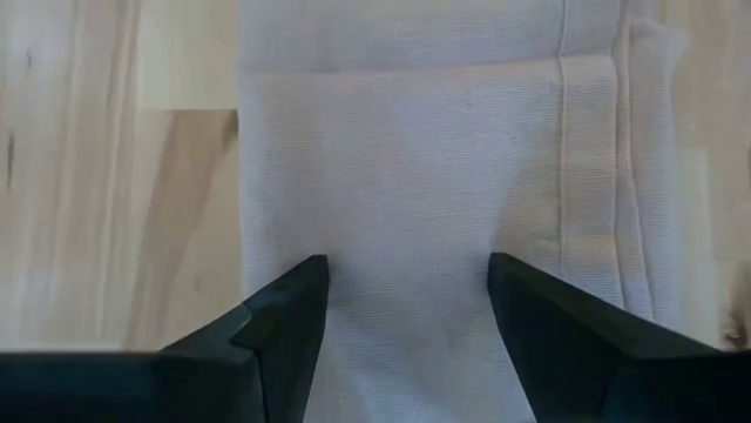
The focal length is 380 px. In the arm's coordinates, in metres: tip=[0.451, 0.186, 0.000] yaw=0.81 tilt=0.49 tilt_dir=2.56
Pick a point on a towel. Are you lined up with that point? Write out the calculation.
Towel: pixel (454, 121)
Going straight down, the gripper lands at: (411, 276)
Gap right in the image ≈ 0.013 m
Gap up in the image ≈ 0.046 m
Image right, in the arm's axes = (cos(yaw), sin(yaw)) = (cos(0.81), sin(0.81)) = (0.689, 0.724)
Image up, in the arm's axes = (-sin(yaw), cos(yaw)) = (-0.724, 0.689)
Move = gap right * image right + gap up * image up = 0.013 * (0.689, 0.724) + 0.046 * (-0.724, 0.689) = (-0.024, 0.041) m
New position = tip + move = (0.451, 0.186) + (-0.024, 0.041) = (0.427, 0.227) m
Length of the move = sqrt((-0.024)^2 + 0.041^2) = 0.048 m
Lined up (within 0.02 m)? 0.048 >= 0.02, so no
